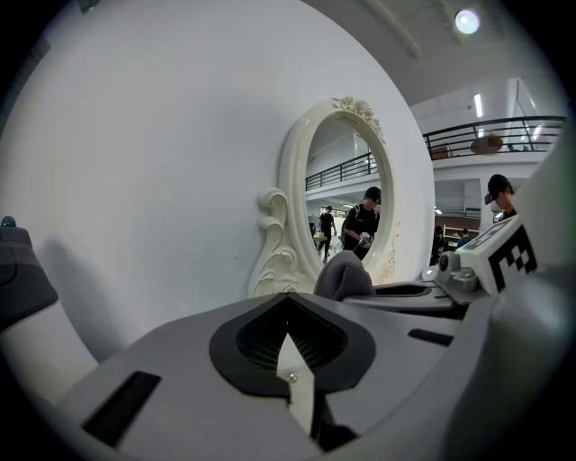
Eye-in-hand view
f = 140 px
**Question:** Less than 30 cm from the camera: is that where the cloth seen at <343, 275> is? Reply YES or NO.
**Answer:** YES

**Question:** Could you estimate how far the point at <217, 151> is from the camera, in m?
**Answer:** 0.256 m

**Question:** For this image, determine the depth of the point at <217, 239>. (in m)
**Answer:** 0.279 m

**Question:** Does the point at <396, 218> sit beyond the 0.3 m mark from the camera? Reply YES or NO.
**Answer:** YES

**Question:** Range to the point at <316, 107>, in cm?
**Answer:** 30.0 cm

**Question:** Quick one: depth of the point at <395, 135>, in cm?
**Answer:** 49.1 cm

